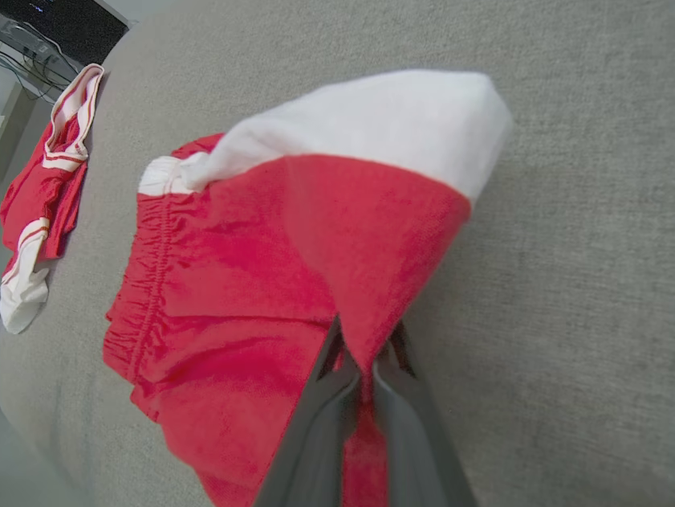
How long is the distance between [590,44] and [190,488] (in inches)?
9.71

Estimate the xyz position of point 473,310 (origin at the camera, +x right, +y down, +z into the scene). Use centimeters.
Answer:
(4.4, 1.9, 12.8)

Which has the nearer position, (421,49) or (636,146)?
(636,146)

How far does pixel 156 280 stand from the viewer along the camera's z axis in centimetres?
14.9

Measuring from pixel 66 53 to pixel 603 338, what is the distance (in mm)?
1635

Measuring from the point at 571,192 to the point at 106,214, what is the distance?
320 millimetres

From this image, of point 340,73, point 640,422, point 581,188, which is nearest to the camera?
point 640,422

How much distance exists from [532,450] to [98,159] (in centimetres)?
40.3

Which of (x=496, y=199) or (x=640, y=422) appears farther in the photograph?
(x=496, y=199)

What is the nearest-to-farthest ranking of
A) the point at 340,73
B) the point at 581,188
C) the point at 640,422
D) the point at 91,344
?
1. the point at 640,422
2. the point at 581,188
3. the point at 340,73
4. the point at 91,344

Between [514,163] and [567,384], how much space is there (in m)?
0.074

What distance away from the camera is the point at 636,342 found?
0.101 m

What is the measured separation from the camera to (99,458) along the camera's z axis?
0.755ft

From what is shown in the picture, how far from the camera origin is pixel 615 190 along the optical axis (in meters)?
0.115

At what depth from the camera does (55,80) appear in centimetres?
138.8

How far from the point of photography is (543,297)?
117 mm

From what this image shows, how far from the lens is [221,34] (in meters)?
0.321

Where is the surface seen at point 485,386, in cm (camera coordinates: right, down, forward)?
(4.5, 4.1, 12.0)

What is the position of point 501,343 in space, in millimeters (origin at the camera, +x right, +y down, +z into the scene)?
(51, 28, 121)

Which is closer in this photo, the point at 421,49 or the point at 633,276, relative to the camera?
the point at 633,276

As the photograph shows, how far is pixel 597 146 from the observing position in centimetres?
12.3

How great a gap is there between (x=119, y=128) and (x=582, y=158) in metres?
0.379

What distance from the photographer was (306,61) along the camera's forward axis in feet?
0.767
